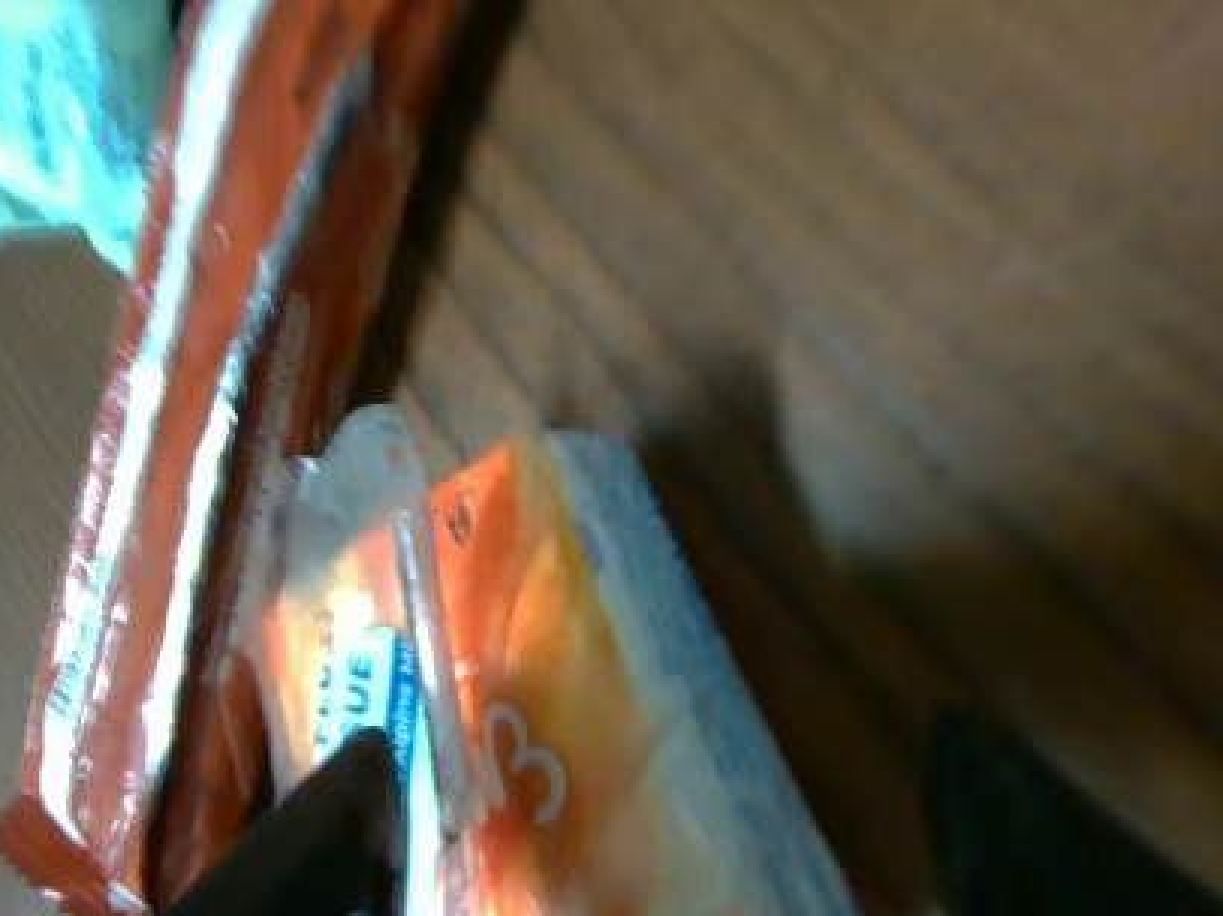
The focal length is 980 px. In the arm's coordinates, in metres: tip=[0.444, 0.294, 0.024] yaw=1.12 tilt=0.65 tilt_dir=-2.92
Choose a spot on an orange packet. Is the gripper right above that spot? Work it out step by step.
Orange packet: at (558, 718)
Going straight down, the gripper lands at: (637, 800)
Gap right in the image ≈ -0.009 m
Gap up in the image ≈ 0.007 m
Image right, in the arm's axes = (cos(yaw), sin(yaw)) = (cos(1.12), sin(1.12)) = (0.436, 0.900)
Image up, in the arm's axes = (-sin(yaw), cos(yaw)) = (-0.900, 0.436)
Move = gap right × image right + gap up × image up = -0.009 × (0.436, 0.900) + 0.007 × (-0.900, 0.436) = (-0.010, -0.005) m
New position = tip + move = (0.444, 0.294) + (-0.010, -0.005) = (0.434, 0.289) m
Distance to move = √((-0.010)² + (-0.005)²) = 0.011 m
Lined up (within 0.02 m)? 0.011 < 0.02, so yes
